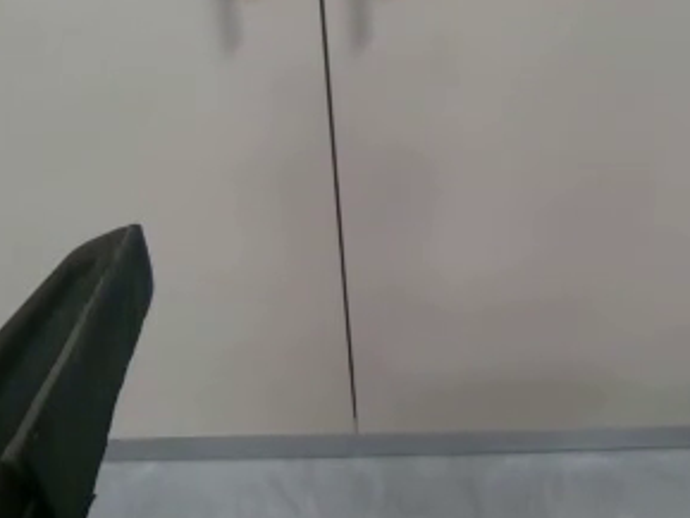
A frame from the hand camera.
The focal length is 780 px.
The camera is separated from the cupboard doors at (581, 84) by 19.2 inches.
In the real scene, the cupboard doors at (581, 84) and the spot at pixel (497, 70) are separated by 2.2 inches, point to point.
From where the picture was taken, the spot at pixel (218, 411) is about 27.2 inches away.
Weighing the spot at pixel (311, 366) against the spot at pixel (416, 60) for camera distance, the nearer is the spot at pixel (416, 60).
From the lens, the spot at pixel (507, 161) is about 20.7 inches away.
